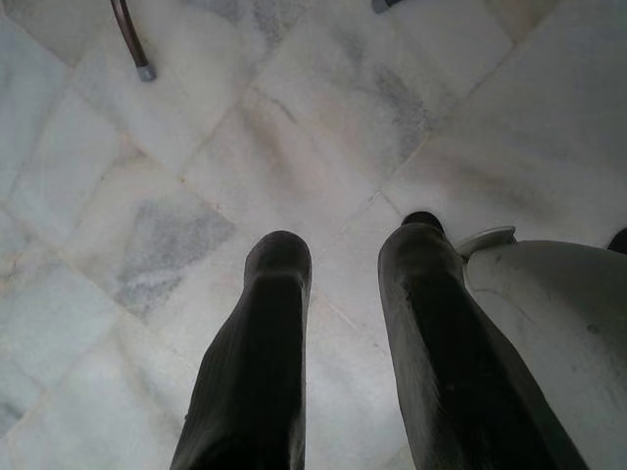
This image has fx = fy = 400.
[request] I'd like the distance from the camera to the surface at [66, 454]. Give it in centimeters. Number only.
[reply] 72.2
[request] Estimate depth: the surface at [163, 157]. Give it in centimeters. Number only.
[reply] 64.8
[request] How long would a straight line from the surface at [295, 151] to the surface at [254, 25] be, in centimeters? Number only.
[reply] 20.1
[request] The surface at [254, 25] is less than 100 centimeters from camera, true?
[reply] yes
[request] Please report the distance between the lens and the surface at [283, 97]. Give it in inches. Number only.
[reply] 24.2
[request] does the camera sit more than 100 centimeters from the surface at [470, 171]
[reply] no
